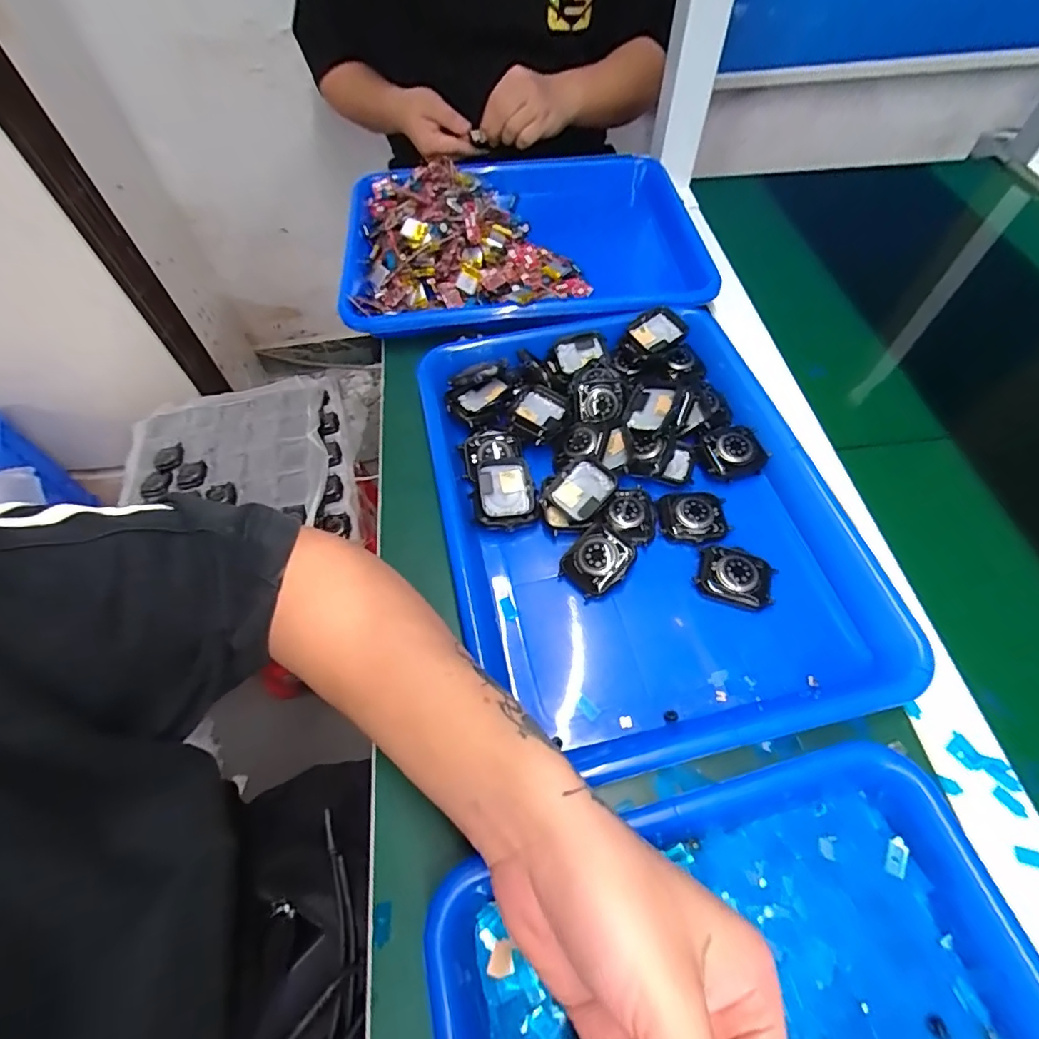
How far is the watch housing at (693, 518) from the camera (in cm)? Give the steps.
Edges: (659, 520), (726, 520)
Real size ≈ 4.6 cm
Size in the image = 726 - 659 = 67 px
Focal length ≈ 520 px
Depth = focal length * real size / size in the image = 520 * 4.6 / 67 = 35.7 cm
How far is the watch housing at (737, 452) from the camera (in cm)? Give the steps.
Edges: (699, 452), (766, 452)
Real size ≈ 4.8 cm
Size in the image = 766 - 699 = 67 px
Depth = focal length * real size / size in the image = 520 * 4.8 / 67 = 37.3 cm
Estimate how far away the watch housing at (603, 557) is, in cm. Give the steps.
Edges: (619, 537), (574, 587)
Real size ≈ 4.3 cm
Size in the image = sqrt((619 - 574)^2 + (587 - 537)^2) = 67 px
Depth = focal length * real size / size in the image = 520 * 4.3 / 67 = 33.4 cm
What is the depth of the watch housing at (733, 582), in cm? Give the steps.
Edges: (698, 568), (771, 585)
Real size ≈ 4.7 cm
Size in the image = sqrt((771 - 698)^2 + (585 - 568)^2) = 75 px
Depth = focal length * real size / size in the image = 520 * 4.7 / 75 = 32.6 cm
